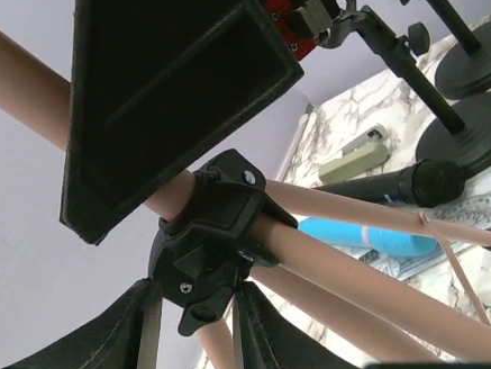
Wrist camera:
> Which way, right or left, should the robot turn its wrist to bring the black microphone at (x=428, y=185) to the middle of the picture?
right
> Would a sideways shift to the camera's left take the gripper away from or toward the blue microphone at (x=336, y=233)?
away from
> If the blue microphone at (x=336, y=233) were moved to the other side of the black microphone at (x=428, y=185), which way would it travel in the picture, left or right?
right
